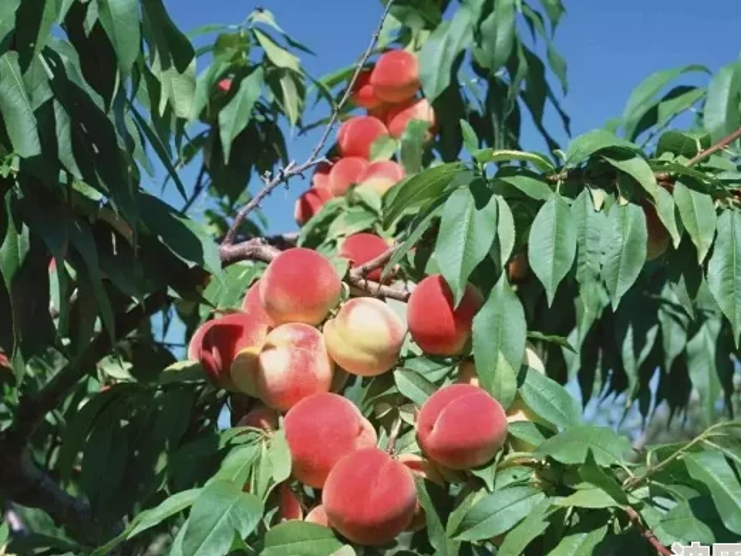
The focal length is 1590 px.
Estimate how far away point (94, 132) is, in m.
1.115
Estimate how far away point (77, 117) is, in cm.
111.4
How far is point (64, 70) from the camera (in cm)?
110.7
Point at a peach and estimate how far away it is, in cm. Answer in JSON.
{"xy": [285, 367], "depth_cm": 123.1}
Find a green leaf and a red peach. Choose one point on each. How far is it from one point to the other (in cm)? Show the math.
Green leaf: pixel (499, 341), depth ≈ 119.8 cm
Red peach: pixel (324, 435), depth ≈ 118.2 cm
Offset across the image ≈ 14.9 cm
Depth offset = 119.8 - 118.2 = 1.6 cm
Total distance = sqrt(offset across the image^2 + depth offset^2) = sqrt(14.9^2 + 1.6^2) = 15.0 cm
